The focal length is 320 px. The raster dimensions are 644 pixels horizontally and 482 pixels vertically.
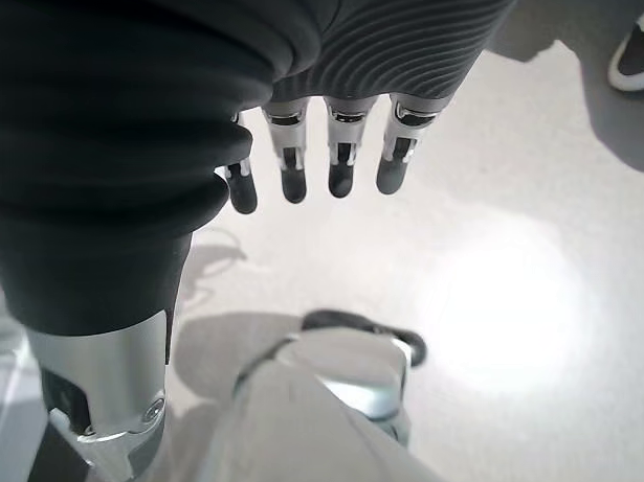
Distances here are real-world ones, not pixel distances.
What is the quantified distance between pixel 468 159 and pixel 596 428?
418 mm

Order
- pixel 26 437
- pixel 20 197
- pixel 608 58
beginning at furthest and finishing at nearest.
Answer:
pixel 608 58, pixel 26 437, pixel 20 197

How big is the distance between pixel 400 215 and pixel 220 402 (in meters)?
0.417

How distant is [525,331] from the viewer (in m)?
0.468

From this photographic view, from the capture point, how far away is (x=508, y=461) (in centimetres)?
44.7

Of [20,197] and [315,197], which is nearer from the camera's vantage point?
[20,197]

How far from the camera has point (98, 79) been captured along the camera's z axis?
0.037 metres

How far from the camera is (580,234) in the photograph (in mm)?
477

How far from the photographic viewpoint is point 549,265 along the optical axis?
477 mm

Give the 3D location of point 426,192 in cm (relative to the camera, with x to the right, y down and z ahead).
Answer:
(16.9, -7.7, 52.1)

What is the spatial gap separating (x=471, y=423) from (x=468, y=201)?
328mm

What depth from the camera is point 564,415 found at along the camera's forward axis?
444 mm

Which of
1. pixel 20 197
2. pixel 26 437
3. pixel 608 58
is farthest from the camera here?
pixel 608 58

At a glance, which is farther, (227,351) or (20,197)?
(227,351)

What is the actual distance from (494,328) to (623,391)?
0.588ft

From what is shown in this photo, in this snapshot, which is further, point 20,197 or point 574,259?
point 574,259

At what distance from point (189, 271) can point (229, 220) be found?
0.113 m

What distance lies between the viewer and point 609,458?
16.87 inches

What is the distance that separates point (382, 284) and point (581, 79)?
1.488 feet

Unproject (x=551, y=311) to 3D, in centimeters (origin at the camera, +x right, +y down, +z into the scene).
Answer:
(33.0, 10.1, 46.7)

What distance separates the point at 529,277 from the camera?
1.569 ft

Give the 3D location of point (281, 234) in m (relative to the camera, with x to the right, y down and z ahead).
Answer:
(-0.069, -0.010, 0.545)

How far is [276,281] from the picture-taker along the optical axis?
533 mm
